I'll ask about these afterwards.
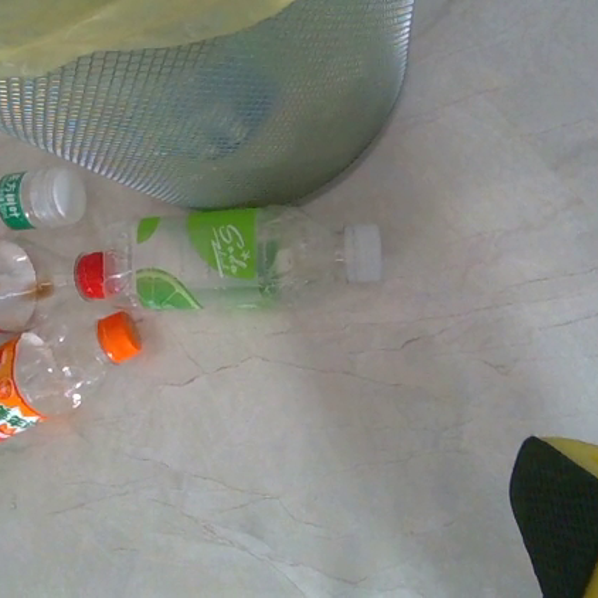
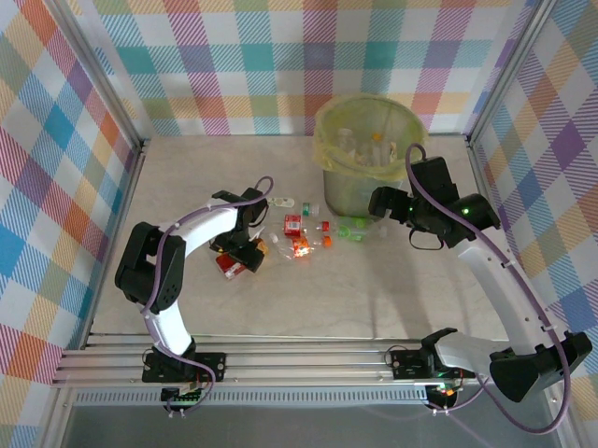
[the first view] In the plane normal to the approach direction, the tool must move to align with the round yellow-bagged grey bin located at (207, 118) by 9 mm left and 30 mm up.
